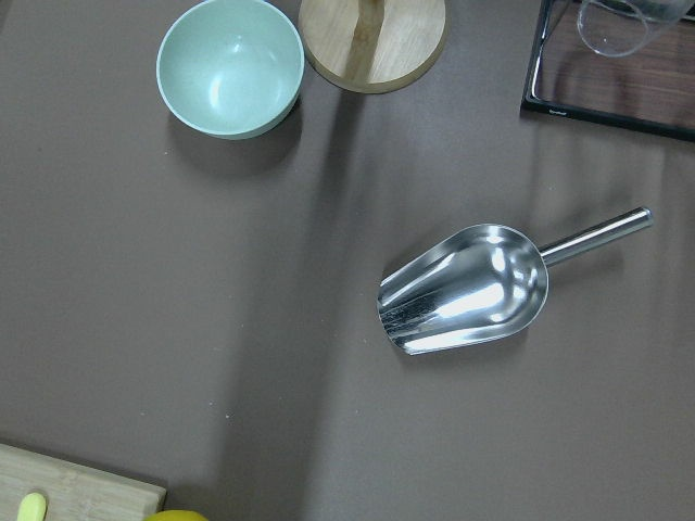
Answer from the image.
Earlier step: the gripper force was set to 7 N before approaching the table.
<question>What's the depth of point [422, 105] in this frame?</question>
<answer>49.3 cm.</answer>
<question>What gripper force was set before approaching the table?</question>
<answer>The gripper force was set to 7 N.</answer>
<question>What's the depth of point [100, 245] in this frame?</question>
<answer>49.0 cm.</answer>
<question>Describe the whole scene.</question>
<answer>A brown-grey tabletop is seen from above, with a shiny metal scoop lying right of centre. A pale green bowl and a round wooden base with an upright post are at the top, and a clear glass sits in a black-framed holder at the top right. Part of a light wooden board with a yellow-green item on it shows at the bottom left, beside the edge of something yellow.</answer>
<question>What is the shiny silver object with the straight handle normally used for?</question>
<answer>It is normally used for scooping up and transferring loose items such as ice, grains or flour.</answer>
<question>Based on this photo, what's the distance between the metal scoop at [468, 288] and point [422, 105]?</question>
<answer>18.7 cm.</answer>
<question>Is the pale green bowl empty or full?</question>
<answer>The pale green bowl is empty.</answer>
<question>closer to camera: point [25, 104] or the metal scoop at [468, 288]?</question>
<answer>The metal scoop at [468, 288].</answer>
